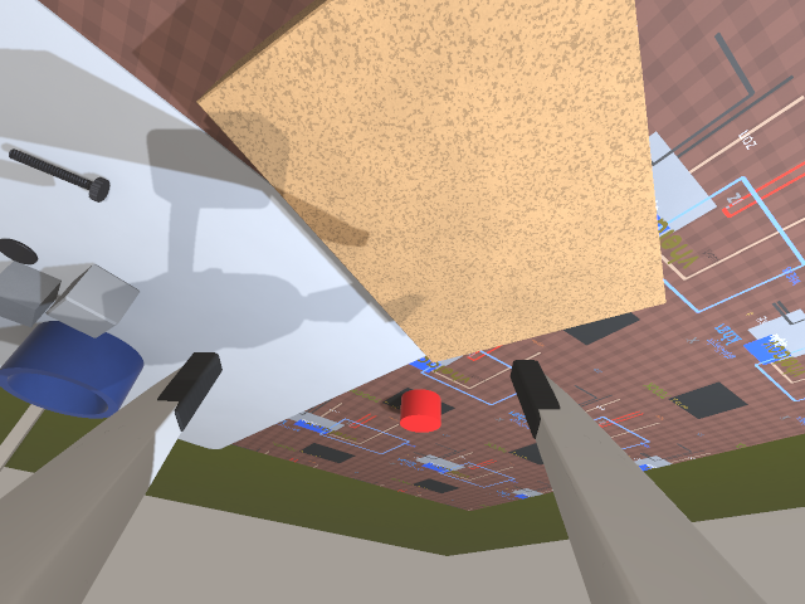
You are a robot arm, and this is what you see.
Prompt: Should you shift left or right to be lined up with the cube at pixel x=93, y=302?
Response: The cube at pixel x=93, y=302 is positioned to the gripper's left.

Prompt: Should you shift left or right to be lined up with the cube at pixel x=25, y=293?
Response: The cube at pixel x=25, y=293 is positioned to the gripper's left.

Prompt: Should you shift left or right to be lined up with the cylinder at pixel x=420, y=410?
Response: The cylinder at pixel x=420, y=410 is positioned to the gripper's right.

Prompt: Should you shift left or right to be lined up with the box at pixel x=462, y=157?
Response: The box at pixel x=462, y=157 is positioned to the gripper's right.

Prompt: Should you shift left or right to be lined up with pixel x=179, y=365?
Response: Pixel x=179, y=365 is positioned to the gripper's left.

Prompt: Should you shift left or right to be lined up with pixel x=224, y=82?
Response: Pixel x=224, y=82 is positioned to the gripper's left.

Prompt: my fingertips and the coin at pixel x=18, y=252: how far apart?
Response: The gap between the jaw tips and the coin at pixel x=18, y=252 is about 30.1cm.

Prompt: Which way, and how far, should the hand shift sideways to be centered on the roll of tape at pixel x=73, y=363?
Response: To line the gripper up with the roll of tape at pixel x=73, y=363, it needs to move 26.2cm to the left.

